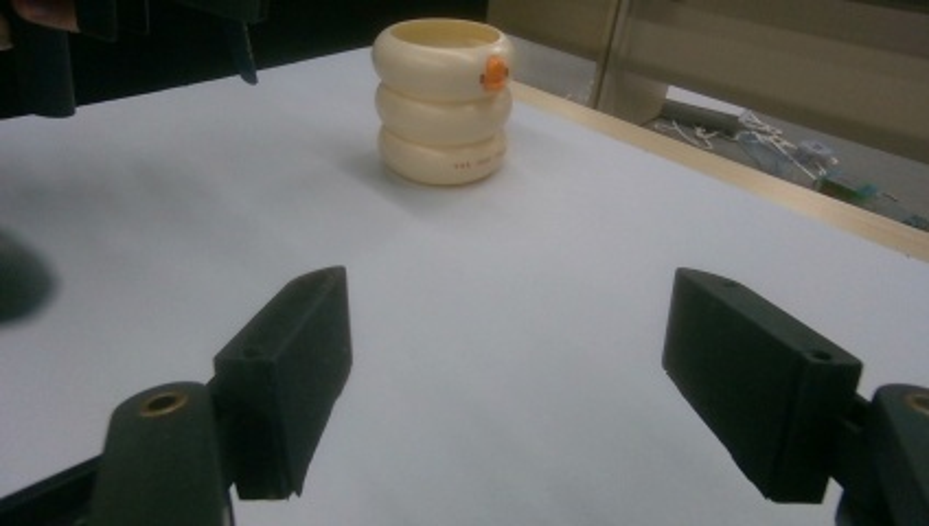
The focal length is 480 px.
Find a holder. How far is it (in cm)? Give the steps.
Position in the image: (441, 101)
Edges: (375, 101), (511, 101)
Size in pixels = 511 - 375 = 136 px
Actual size ≈ 9.9 cm
Distance = focal length · actual size / size in pixels = 480 · 9.9 / 136 = 34.9 cm
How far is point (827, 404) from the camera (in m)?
0.069
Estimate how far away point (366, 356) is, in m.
0.239
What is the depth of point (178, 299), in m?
0.262
